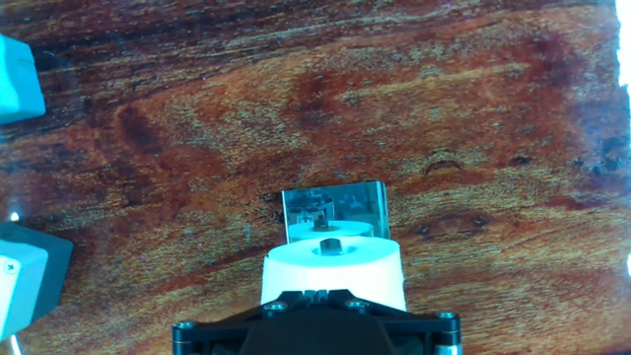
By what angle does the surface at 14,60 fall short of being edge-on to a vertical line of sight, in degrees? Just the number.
3

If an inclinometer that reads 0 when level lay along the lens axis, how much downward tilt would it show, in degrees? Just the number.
86

